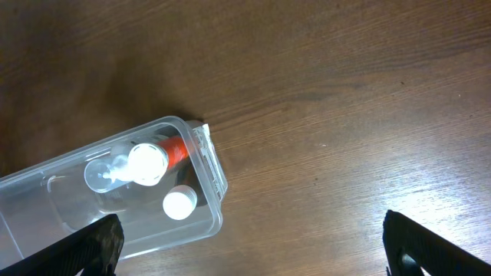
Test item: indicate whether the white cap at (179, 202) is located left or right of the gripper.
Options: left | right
left
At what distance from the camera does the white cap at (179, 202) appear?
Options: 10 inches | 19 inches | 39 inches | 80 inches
10 inches
